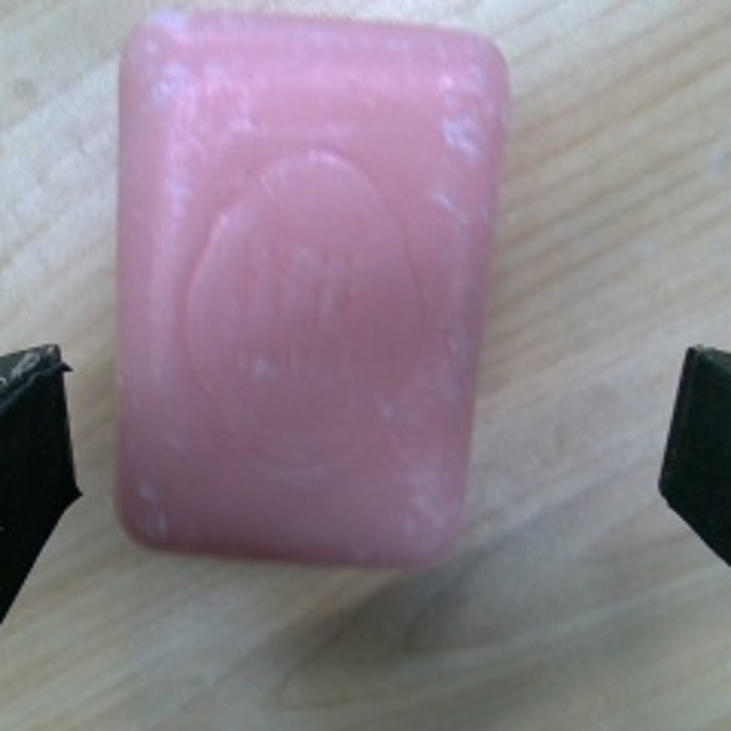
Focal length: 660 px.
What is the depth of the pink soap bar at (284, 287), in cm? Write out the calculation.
Real span ≈ 4.9 cm
Opposite edges: (120, 276), (481, 302)
Span in pixels = √((481 − 120)² + (302 − 276)²) = 362 px
Distance from the camera = focal length × real span ÷ span in pixels = 660 × 4.9 ÷ 362 = 8.9 cm
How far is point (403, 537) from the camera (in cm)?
9.4
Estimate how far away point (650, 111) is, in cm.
11.2
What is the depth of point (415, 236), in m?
0.086
